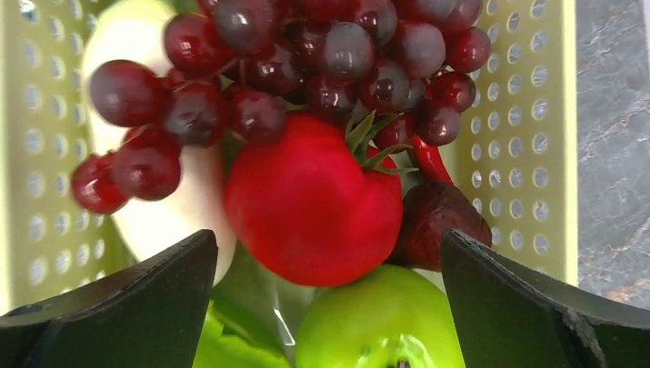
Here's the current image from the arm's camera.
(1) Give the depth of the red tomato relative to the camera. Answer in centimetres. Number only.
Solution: 14.2
